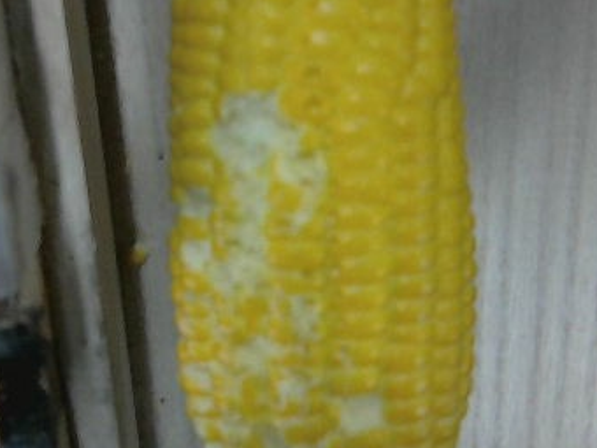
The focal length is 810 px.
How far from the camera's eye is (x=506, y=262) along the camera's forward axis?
20.6 cm

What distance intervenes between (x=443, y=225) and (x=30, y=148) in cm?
7.0

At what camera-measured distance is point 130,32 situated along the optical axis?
0.170 meters

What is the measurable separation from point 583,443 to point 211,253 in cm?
15.5

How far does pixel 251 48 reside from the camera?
0.108 meters

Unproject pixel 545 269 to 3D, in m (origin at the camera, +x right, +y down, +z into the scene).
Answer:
(0.062, 0.011, 0.209)

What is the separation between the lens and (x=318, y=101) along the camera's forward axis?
0.355 feet

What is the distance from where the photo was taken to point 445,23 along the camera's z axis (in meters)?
0.115

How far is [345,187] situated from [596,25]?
0.107 metres

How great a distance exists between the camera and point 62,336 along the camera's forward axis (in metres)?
0.148

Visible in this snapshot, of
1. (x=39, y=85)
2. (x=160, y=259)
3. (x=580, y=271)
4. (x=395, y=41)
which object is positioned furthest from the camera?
(x=580, y=271)

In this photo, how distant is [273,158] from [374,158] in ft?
0.045

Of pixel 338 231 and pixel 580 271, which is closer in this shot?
pixel 338 231

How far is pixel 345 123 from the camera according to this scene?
109mm

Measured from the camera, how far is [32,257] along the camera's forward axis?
0.408 ft

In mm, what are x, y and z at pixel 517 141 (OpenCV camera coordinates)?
(52, -20, 195)

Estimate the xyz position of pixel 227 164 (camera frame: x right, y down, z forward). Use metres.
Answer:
(-0.010, -0.008, 0.112)

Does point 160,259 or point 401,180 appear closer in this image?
point 401,180

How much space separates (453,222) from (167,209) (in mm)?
83

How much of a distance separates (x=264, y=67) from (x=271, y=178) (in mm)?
15

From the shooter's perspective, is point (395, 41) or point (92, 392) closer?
point (395, 41)

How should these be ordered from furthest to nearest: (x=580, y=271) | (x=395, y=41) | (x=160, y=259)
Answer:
1. (x=580, y=271)
2. (x=160, y=259)
3. (x=395, y=41)

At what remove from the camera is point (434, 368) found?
4.81 inches
